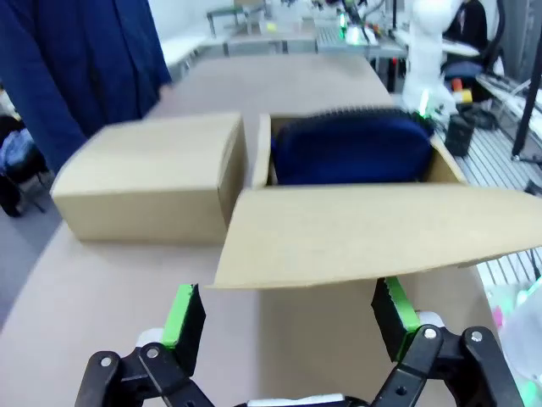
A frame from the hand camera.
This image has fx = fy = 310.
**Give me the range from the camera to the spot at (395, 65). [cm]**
176.7 cm

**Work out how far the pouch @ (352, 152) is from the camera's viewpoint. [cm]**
37.2 cm

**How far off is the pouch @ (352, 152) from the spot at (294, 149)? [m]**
0.074 m

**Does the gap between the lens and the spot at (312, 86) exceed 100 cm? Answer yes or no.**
no

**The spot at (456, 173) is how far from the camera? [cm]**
30.1 cm

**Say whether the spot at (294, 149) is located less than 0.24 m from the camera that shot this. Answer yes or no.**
no

